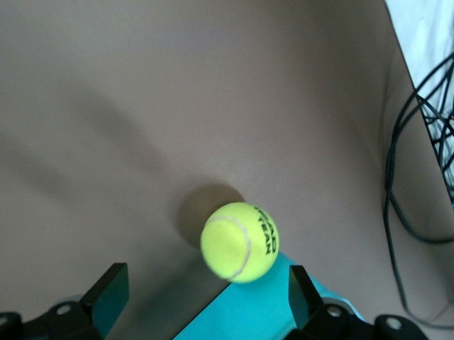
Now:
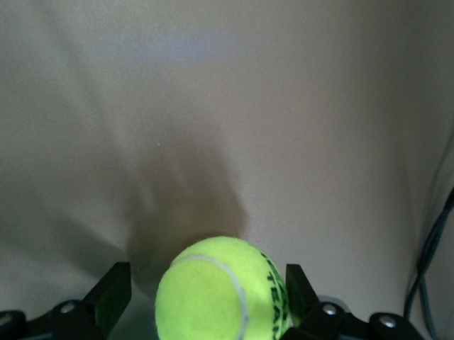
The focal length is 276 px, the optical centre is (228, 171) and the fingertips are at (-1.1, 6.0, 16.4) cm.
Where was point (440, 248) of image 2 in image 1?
[398, 161]
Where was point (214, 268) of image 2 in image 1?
[228, 221]
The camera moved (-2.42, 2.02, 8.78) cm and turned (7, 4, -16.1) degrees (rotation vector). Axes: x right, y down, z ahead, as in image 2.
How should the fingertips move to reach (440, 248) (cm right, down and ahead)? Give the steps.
Match in image 1: (398, 161)
Lens distortion: small
Without the rotation = (398, 161) rotated by (-7, -4, 16.1) degrees = (366, 238)
Parallax in x = 366 - 440 = -74 px
Pixels from centre = 366 - 228 = 138 px
Depth = (focal length * move right - pixels from centre * move ahead) / parallax = (276 * (-2.42) - 138 * 8.78) / (-74) = (-667.92 - 1211.64) / (-74) = -1879.56 / (-74) = 25.4 cm
Right of the camera: about 19.8 cm
Down from the camera: about 7.2 cm
Offset = (right, down, depth) - fingertips = (19.8, 7.2, 25.4) - (-1.1, 6.0, 16.4) = (20.9, 1.2, 9.0) cm
Between the fingers? no
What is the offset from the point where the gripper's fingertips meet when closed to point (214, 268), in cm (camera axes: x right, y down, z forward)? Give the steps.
Match in image 1: (228, 221)
Lens distortion: small
Without the rotation = (228, 221) rotated by (-7, -4, 16.1) degrees = (189, 252)
Parallax in x = 189 - 214 = -25 px
Pixels from centre = 189 - 228 = -39 px
Depth = (focal length * move right - pixels from centre * move ahead) / parallax = (276 * (-2.42) - (-39) * 8.78) / (-25) = (-667.92 - (-342.42)) / (-25) = -325.5 / (-25) = 13.0 cm
Right of the camera = (x - centre x) * depth / focal length = (214 - 228) * 13.0 / 276 = -0.7 cm
Down from the camera = (y - centre y) * depth / focal length = (268 - 171) * 13.0 / 276 = 4.6 cm
Offset = (right, down, depth) - fingertips = (-0.7, 4.6, 13.0) - (-1.1, 6.0, 16.4) = (0.4, -1.4, -3.4) cm
Between the fingers? maybe
